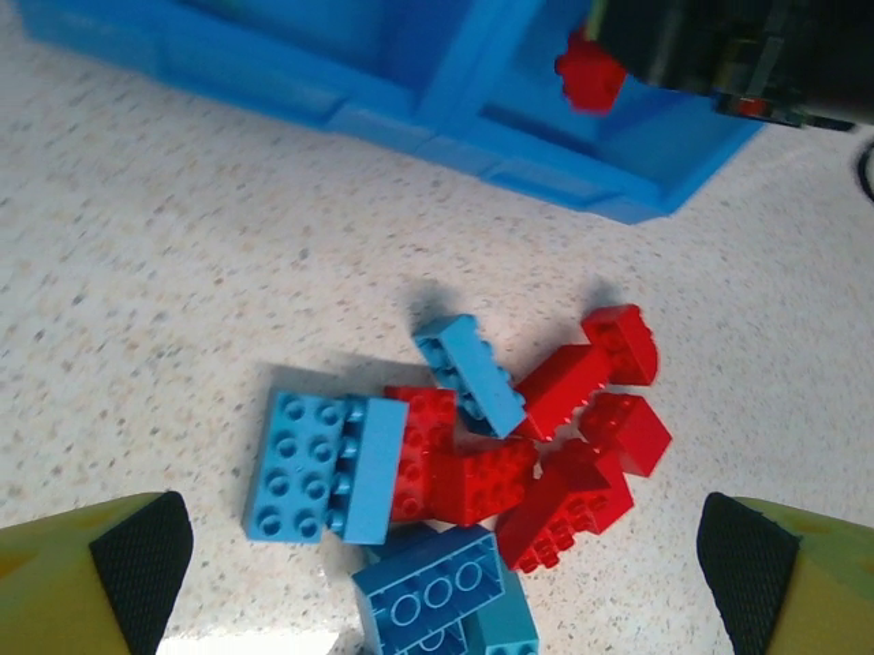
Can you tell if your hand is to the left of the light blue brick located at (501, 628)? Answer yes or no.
Yes.
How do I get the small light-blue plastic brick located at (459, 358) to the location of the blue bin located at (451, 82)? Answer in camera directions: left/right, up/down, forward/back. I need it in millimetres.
5 mm left / 114 mm up / 43 mm back.
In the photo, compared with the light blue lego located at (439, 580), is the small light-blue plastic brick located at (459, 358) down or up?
Up.
